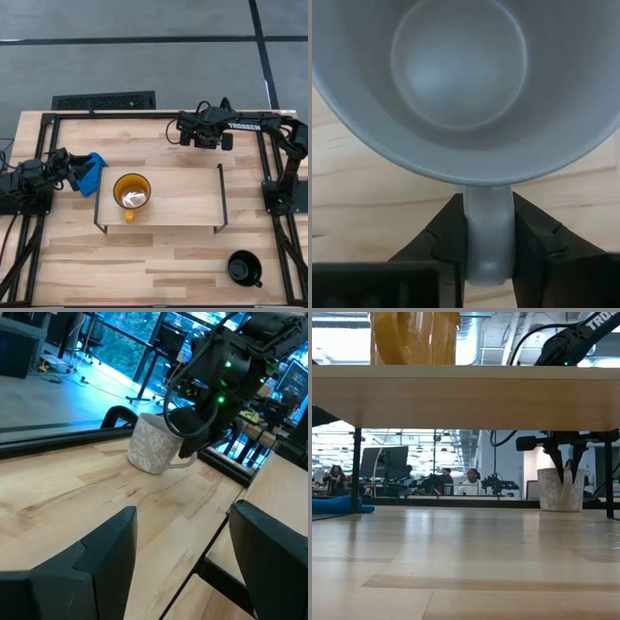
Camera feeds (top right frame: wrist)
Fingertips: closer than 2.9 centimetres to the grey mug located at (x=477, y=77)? no
